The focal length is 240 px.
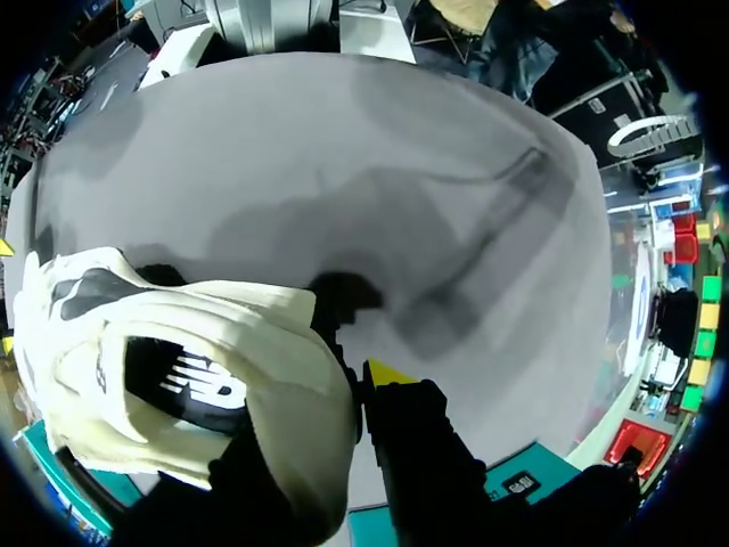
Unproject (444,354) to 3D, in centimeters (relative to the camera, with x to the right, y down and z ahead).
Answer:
(9.3, 8.6, 23.1)

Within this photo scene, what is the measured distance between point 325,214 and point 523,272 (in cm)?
24.8

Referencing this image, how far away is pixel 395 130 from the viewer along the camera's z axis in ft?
0.727

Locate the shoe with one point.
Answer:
(171, 366)

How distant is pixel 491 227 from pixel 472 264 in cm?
5.4

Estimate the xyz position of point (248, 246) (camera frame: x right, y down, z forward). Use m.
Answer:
(-0.095, -0.023, 0.198)

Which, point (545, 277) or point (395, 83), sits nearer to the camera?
point (395, 83)

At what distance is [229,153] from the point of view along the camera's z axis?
0.192 meters

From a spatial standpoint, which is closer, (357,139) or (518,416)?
(357,139)

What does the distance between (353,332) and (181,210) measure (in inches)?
8.09

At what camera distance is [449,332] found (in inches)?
9.13

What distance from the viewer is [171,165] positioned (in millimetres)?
180

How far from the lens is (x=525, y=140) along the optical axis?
25.9 cm

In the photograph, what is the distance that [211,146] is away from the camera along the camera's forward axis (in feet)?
0.617

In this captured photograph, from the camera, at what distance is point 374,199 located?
0.713ft

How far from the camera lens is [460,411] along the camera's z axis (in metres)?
0.237

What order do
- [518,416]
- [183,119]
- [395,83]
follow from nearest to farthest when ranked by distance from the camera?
1. [183,119]
2. [395,83]
3. [518,416]

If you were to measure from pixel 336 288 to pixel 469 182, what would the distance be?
0.187 m
